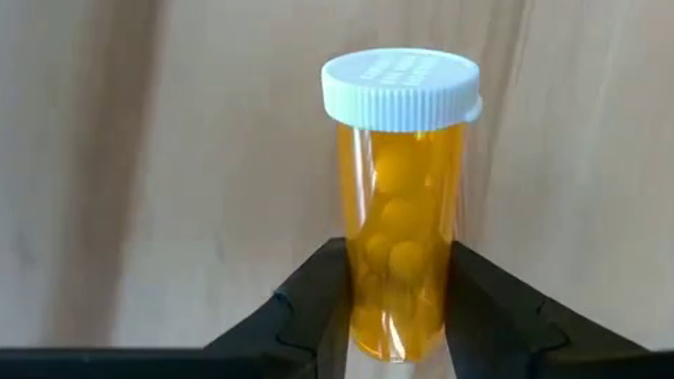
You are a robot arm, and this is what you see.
I'm trying to figure out if the orange medicine bottle seen at (397,208) or the spot at (112,201) is closer to the camera. Which? Answer in a sentence. It looks like the orange medicine bottle seen at (397,208) is nearer.
In this picture, how far from the camera is the spot at (289,194)? Tell me briefly. 128 mm or so.
More than 50 mm between the camera and the spot at (384,82)? (Y/N) Y
Of the spot at (360,206) and the spot at (58,233), which one is farther from the camera? Answer in a sentence. My answer is the spot at (58,233).
does the spot at (457,44) sit further than 99 mm away from the lens
(Y/N) Y
How far is it from the orange medicine bottle seen at (397,208) over to the spot at (360,206)? Tell me briefly. Straight line: 7 mm.
Quick check: how far is the spot at (384,82) from the spot at (112,201)? Tell me briefly. About 84 mm, straight-line.
